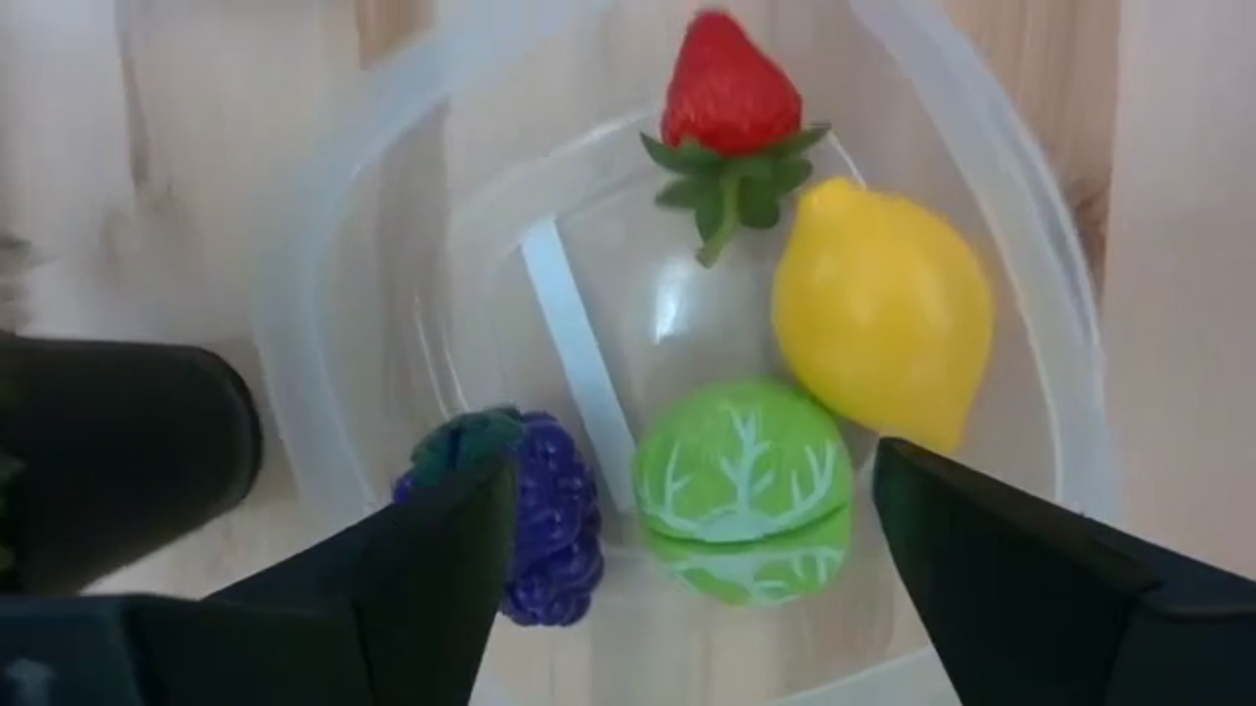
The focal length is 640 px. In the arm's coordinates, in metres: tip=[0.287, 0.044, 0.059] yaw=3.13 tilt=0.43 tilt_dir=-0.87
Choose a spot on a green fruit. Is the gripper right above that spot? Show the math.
Green fruit: at (742, 457)
Going straight down, the gripper lands at: (712, 450)
Error right in the image ≈ 0.006 m
Error up in the image ≈ -0.001 m
Image right, in the arm's axes = (cos(yaw), sin(yaw)) = (cos(3.13), sin(3.13)) = (-1.000, 0.012)
Image up, in the arm's axes = (-sin(yaw), cos(yaw)) = (-0.012, -1.000)
Move = error right * image right + error up * image up = 0.006 * (-1.000, 0.012) + (-0.001) * (-0.012, -1.000) = (-0.006, 0.001) m
Goal = tip + move = (0.287, 0.044) + (-0.006, 0.001) = (0.281, 0.045) m
Distance to move = sqrt((-0.006)^2 + 0.001^2) = 0.006 m
Lined up (within 0.02 m)? 0.006 < 0.02, so yes
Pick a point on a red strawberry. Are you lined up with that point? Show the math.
Red strawberry: at (734, 100)
Going straight down, the gripper lands at: (712, 450)
Error right in the image ≈ 0.004 m
Error up in the image ≈ 0.072 m
Image right, in the arm's axes = (cos(yaw), sin(yaw)) = (cos(3.13), sin(3.13)) = (-1.000, 0.012)
Image up, in the arm's axes = (-sin(yaw), cos(yaw)) = (-0.012, -1.000)
Move = error right * image right + error up * image up = 0.004 * (-1.000, 0.012) + 0.072 * (-0.012, -1.000) = (-0.005, -0.072) m
Goal = tip + move = (0.287, 0.044) + (-0.005, -0.072) = (0.282, -0.028) m
Distance to move = sqrt((-0.005)^2 + (-0.072)^2) = 0.072 m
Lined up (within 0.02 m)? 0.072 >= 0.02, so no
